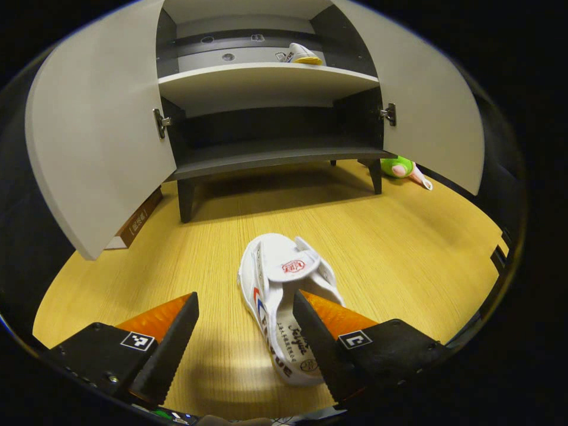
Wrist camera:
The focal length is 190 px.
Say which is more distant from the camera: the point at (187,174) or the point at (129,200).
The point at (187,174) is the farther one.
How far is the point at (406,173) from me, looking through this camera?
About 45.8 cm.
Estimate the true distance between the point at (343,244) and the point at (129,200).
I get 29.2 cm.
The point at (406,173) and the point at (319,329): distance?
54.0 cm or so.
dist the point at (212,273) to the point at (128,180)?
That's roughly 17.9 cm.
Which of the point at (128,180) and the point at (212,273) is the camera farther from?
The point at (212,273) is further.
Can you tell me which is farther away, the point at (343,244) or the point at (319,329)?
The point at (343,244), it's more distant.
